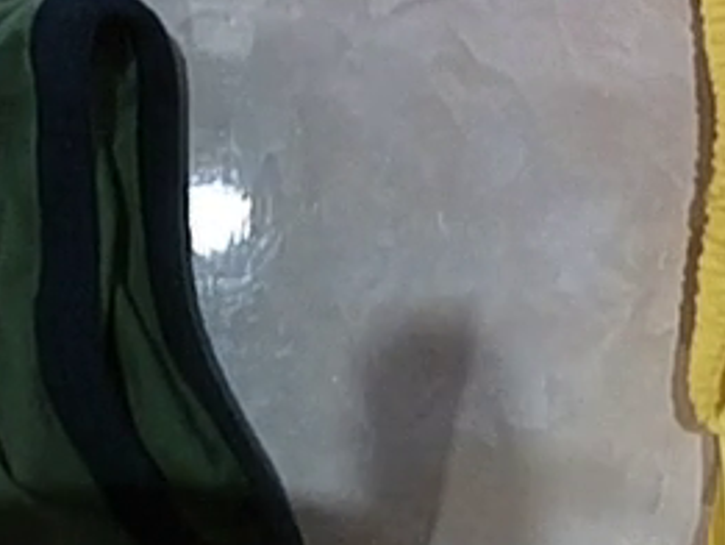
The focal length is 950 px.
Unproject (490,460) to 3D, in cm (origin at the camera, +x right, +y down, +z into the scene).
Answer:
(3.4, 4.8, 24.4)

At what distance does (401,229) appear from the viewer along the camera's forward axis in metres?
0.244

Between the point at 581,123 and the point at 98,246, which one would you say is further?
the point at 581,123

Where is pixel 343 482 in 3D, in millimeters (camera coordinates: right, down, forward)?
(-4, 54, 241)

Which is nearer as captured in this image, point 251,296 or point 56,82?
point 56,82

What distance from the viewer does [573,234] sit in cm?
24.7

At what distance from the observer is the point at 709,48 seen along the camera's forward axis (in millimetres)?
237

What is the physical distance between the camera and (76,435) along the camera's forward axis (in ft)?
0.729

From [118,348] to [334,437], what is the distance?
0.060 meters

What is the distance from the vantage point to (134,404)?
22.7 centimetres

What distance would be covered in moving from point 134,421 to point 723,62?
17.7 cm

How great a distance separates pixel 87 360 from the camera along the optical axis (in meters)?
0.219

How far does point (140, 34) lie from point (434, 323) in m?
0.103

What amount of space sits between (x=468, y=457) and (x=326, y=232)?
0.069 metres

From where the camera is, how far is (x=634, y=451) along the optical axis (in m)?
0.246

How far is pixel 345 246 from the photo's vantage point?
24.3cm

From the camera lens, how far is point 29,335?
22.5 cm

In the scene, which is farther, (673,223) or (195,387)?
(673,223)

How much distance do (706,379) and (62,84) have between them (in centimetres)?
17.3

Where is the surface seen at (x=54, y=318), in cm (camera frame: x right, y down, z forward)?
(-7.4, 1.1, 22.0)

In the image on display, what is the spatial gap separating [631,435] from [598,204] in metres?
0.061
